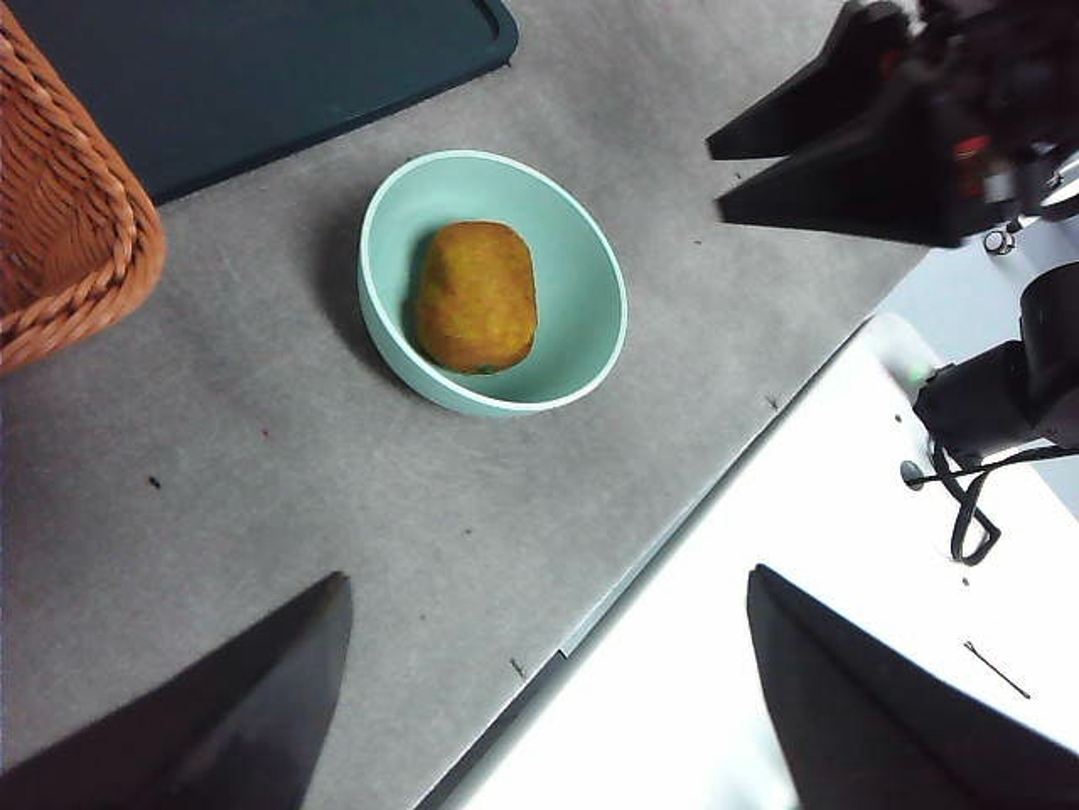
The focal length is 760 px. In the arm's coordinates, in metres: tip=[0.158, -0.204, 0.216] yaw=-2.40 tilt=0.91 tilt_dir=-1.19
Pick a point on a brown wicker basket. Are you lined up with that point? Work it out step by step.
Brown wicker basket: at (80, 226)
Spot straight below the gripper: (332, 711)
Offset right in the image ≈ -0.112 m
Offset up in the image ≈ 0.140 m
Image right, in the arm's axes = (cos(yaw), sin(yaw)) = (cos(-2.40), sin(-2.40)) = (-0.737, -0.675)
Image up, in the arm's axes = (-sin(yaw), cos(yaw)) = (0.675, -0.737)
Move = offset right * image right + offset up * image up = -0.112 * (-0.737, -0.675) + 0.140 * (0.675, -0.737) = (0.177, -0.028) m
Goal = tip + move = (0.158, -0.204) + (0.177, -0.028) = (0.335, -0.232) m
Length of the move = sqrt(0.177^2 + (-0.028)^2) = 0.179 m
Lined up (within 0.02 m)? 0.179 >= 0.02, so no
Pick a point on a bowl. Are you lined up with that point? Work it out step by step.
Bowl: at (440, 189)
Spot straight below the gripper: (332, 711)
Offset right in the image ≈ 0.012 m
Offset up in the image ≈ 0.217 m
Image right, in the arm's axes = (cos(yaw), sin(yaw)) = (cos(-2.40), sin(-2.40)) = (-0.737, -0.675)
Image up, in the arm's axes = (-sin(yaw), cos(yaw)) = (0.675, -0.737)
Move = offset right * image right + offset up * image up = 0.012 * (-0.737, -0.675) + 0.217 * (0.675, -0.737) = (0.138, -0.168) m
Goal = tip + move = (0.158, -0.204) + (0.138, -0.168) = (0.296, -0.372) m
Length of the move = sqrt(0.138^2 + (-0.168)^2) = 0.217 m
Lined up (within 0.02 m)? 0.217 >= 0.02, so no
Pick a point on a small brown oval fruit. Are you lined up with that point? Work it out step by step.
Small brown oval fruit: at (477, 319)
Spot straight below the gripper: (332, 711)
Offset right in the image ≈ 0.032 m
Offset up in the image ≈ 0.154 m
Image right, in the arm's axes = (cos(yaw), sin(yaw)) = (cos(-2.40), sin(-2.40)) = (-0.737, -0.675)
Image up, in the arm's axes = (-sin(yaw), cos(yaw)) = (0.675, -0.737)
Move = offset right * image right + offset up * image up = 0.032 * (-0.737, -0.675) + 0.154 * (0.675, -0.737) = (0.080, -0.135) m
Goal = tip + move = (0.158, -0.204) + (0.080, -0.135) = (0.238, -0.339) m
Length of the move = sqrt(0.080^2 + (-0.135)^2) = 0.157 m
Lined up (within 0.02 m)? 0.157 >= 0.02, so no
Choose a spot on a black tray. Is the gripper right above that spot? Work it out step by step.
Black tray: at (204, 91)
Spot straight below the gripper: (332, 711)
Offset right in the image ≈ -0.093 m
Offset up in the image ≈ 0.249 m
Image right, in the arm's axes = (cos(yaw), sin(yaw)) = (cos(-2.40), sin(-2.40)) = (-0.737, -0.675)
Image up, in the arm's axes = (-sin(yaw), cos(yaw)) = (0.675, -0.737)
Move = offset right * image right + offset up * image up = -0.093 * (-0.737, -0.675) + 0.249 * (0.675, -0.737) = (0.237, -0.121) m
Goal = tip + move = (0.158, -0.204) + (0.237, -0.121) = (0.395, -0.325) m
Length of the move = sqrt(0.237^2 + (-0.121)^2) = 0.266 m
Lined up (within 0.02 m)? 0.266 >= 0.02, so no
